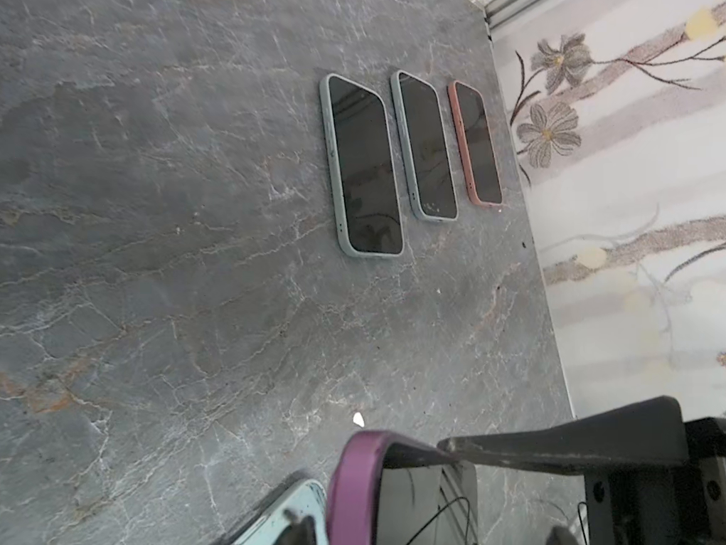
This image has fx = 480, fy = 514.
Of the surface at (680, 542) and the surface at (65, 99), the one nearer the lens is the surface at (680, 542).
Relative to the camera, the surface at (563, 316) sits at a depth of 762mm.
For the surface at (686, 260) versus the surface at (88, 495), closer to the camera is the surface at (88, 495).
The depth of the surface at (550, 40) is 746mm.
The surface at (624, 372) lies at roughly 703mm from the camera.
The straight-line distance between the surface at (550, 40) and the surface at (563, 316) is 426mm.
